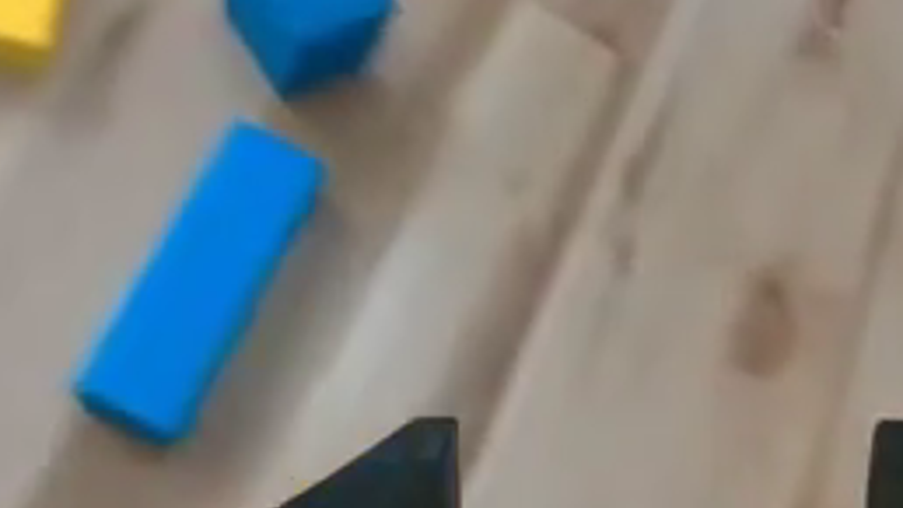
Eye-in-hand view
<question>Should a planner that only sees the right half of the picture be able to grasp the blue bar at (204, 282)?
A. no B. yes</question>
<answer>A</answer>
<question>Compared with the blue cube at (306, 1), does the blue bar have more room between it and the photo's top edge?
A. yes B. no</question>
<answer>A</answer>
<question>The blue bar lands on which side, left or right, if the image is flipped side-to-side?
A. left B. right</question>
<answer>B</answer>
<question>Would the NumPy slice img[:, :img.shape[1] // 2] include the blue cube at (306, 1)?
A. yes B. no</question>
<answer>A</answer>
